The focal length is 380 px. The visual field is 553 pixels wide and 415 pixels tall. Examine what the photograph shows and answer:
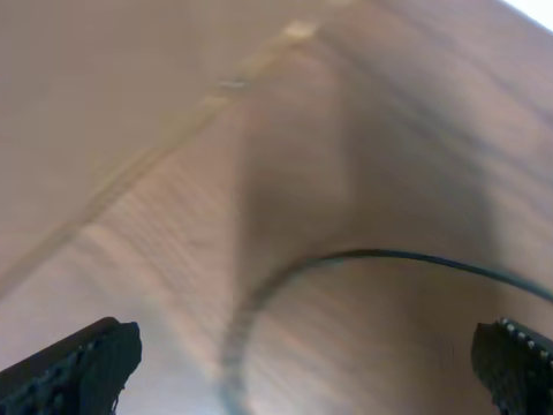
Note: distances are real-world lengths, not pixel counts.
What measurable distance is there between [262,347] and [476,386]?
0.395ft

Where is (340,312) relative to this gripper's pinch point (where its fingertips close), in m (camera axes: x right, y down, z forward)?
(0.029, 0.026, 0.117)

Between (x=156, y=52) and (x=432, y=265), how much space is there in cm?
23.9

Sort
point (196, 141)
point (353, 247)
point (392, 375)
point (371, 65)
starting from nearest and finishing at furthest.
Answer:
1. point (392, 375)
2. point (353, 247)
3. point (196, 141)
4. point (371, 65)

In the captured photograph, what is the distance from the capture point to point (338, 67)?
0.884 feet

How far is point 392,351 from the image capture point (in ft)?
0.67

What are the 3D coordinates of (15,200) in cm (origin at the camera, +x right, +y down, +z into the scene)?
(-15.7, -0.5, 23.9)

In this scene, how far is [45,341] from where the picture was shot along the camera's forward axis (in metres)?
0.21

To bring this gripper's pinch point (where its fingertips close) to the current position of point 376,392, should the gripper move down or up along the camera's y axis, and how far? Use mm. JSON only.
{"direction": "down", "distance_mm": 66}

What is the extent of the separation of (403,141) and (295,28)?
11.9 cm

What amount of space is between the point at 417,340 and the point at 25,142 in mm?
271

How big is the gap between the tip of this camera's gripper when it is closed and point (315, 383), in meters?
0.12

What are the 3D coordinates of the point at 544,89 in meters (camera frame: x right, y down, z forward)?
(0.200, -0.089, 0.261)

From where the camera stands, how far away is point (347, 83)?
26.5cm

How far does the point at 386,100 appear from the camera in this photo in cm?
26.0

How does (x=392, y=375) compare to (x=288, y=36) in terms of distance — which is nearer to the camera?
(x=392, y=375)

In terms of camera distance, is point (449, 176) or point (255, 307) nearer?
point (255, 307)

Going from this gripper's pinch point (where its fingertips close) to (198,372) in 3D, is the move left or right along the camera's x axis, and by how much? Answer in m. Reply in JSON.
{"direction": "left", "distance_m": 0.049}

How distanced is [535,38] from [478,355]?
0.30 m

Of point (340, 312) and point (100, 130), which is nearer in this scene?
point (340, 312)

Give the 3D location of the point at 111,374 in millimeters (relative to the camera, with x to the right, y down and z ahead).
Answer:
(-36, 36, 85)

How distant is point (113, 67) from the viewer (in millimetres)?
272

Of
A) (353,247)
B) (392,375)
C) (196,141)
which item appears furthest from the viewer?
(196,141)

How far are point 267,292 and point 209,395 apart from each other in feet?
0.20

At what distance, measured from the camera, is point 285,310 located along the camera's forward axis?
21.3 centimetres

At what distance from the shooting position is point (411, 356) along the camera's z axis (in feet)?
0.67

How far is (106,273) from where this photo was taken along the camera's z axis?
0.22 m
